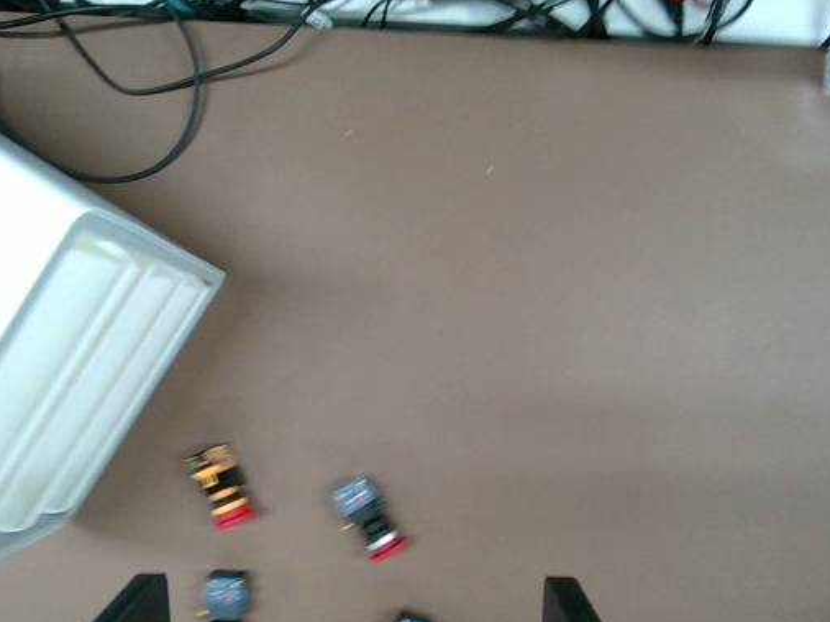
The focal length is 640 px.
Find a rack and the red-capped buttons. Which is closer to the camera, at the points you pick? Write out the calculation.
Rack: at (13, 399), depth ≈ 38.1 cm
Red-capped buttons: at (366, 517), depth ≈ 59.5 cm
Depths: 38.1 < 59.5
Closer: rack
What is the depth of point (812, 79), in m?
0.62
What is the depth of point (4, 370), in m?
0.35
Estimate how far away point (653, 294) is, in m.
0.62
